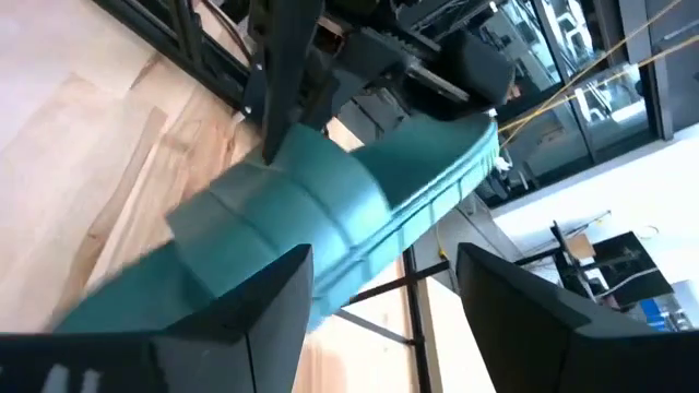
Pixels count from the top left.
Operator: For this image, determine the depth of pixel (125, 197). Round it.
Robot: Close to 32 cm.
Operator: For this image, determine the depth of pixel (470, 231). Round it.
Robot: Close to 422 cm.
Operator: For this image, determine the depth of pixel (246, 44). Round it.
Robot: Close to 57 cm.
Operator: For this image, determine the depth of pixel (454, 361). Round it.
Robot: Close to 37 cm.
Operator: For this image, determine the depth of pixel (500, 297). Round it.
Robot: Close to 8 cm.
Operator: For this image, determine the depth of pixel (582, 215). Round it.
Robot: Close to 469 cm.
